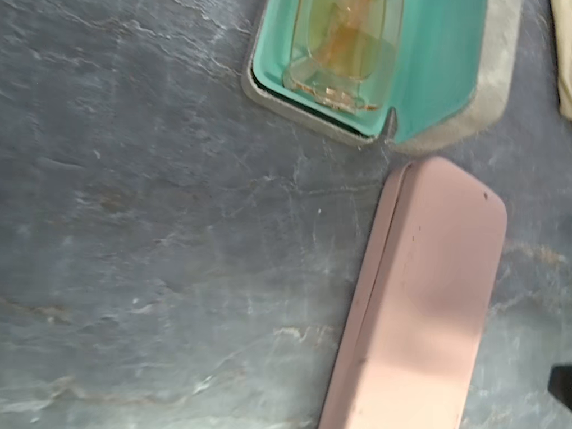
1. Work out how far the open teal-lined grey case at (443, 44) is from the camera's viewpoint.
153 mm
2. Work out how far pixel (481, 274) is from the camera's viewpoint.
183 mm
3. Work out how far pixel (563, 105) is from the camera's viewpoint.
254 mm
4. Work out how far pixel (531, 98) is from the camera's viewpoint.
248 mm
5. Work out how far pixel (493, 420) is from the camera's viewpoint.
217 mm
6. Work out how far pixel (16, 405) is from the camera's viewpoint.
151 mm
